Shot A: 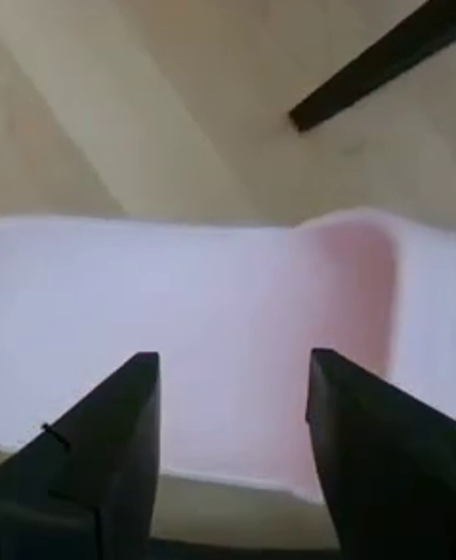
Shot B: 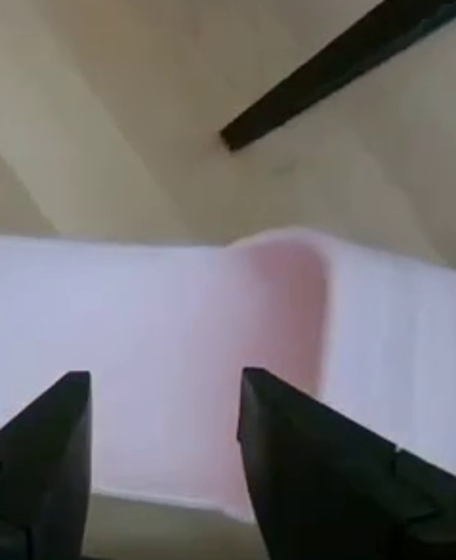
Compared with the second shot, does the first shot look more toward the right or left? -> left
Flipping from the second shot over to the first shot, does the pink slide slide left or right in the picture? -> right
